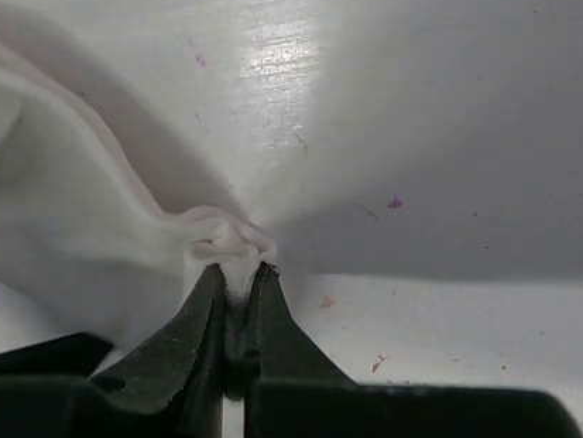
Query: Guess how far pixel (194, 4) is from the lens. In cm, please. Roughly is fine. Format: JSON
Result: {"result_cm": 11}
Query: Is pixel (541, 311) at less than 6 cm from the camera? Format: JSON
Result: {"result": false}
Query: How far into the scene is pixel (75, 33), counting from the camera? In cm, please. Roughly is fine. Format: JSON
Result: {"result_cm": 13}
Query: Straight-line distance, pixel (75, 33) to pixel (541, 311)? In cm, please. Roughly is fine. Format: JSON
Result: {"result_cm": 13}
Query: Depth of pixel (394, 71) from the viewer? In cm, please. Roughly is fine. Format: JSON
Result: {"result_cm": 11}
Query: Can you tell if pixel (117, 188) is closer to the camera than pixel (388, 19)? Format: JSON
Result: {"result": false}
